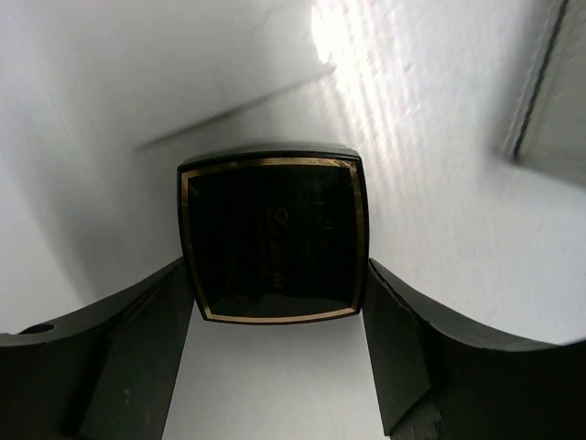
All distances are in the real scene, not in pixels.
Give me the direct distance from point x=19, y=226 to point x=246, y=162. ~9.8 cm
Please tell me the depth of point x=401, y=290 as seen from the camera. ~10.6 cm
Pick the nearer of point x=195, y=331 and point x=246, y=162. Point x=246, y=162
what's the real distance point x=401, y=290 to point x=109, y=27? ~12.6 cm
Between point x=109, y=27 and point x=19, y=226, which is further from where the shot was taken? Point x=19, y=226
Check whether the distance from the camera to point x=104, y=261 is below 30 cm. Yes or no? Yes
